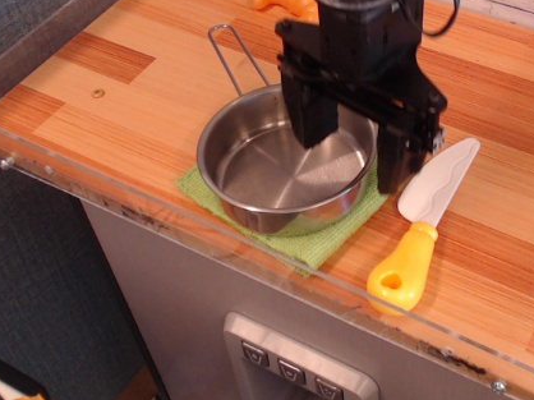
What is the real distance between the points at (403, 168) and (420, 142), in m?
0.017
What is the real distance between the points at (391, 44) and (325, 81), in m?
0.044
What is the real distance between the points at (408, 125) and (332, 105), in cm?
7.5
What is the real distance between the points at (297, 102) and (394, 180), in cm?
6.5
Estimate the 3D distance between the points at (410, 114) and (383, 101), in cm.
2.2
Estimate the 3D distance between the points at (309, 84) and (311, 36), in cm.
2.6
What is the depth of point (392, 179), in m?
0.376
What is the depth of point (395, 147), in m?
0.359
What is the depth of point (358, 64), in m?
0.350
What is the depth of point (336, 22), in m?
0.344
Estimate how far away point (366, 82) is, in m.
0.356
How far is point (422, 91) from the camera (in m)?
0.351
